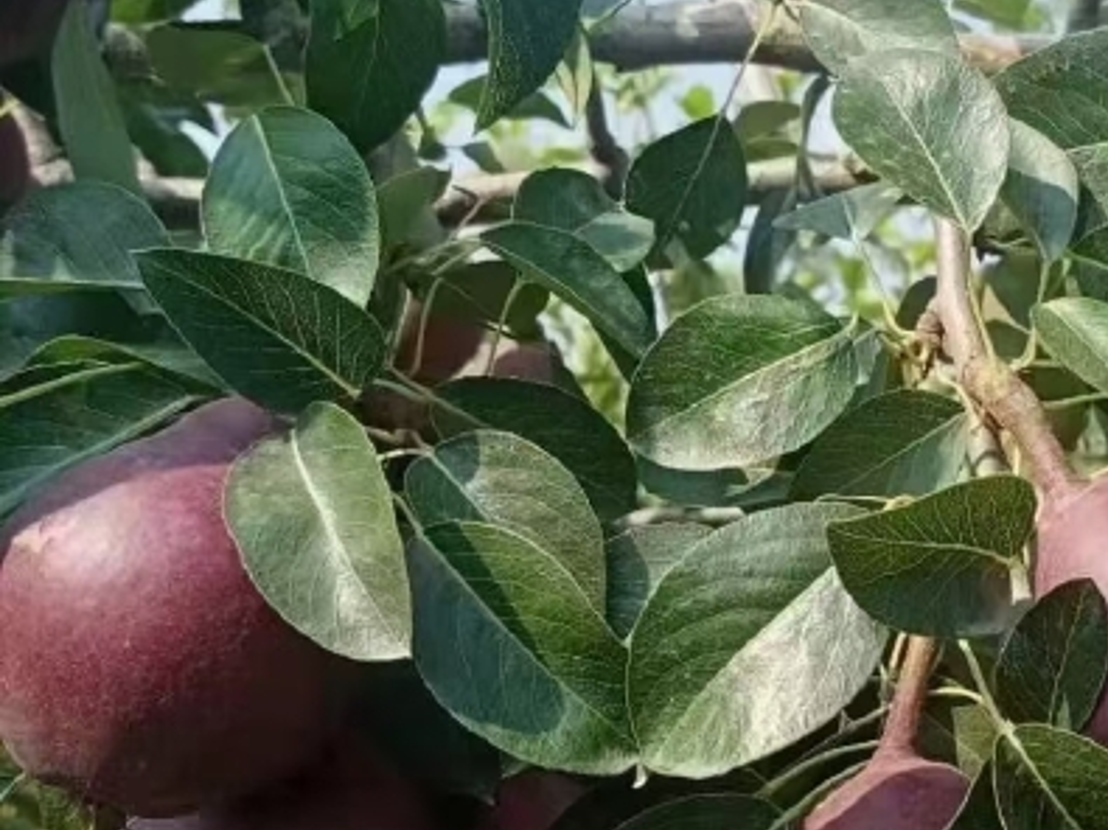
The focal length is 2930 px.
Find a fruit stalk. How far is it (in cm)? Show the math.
Pixel: (994, 371)
Edge pixels: (941, 222), (1056, 494)
Span in the image = sqrt((1056 - 941)^2 + (494 - 222)^2) = 295 px
Physical span ≈ 6.4 cm
Distance = focal length * physical span / span in the image = 2930 * 6.4 / 295 = 63.6 cm
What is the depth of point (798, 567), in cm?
60.5
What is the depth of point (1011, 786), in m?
0.564
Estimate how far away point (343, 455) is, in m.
0.604
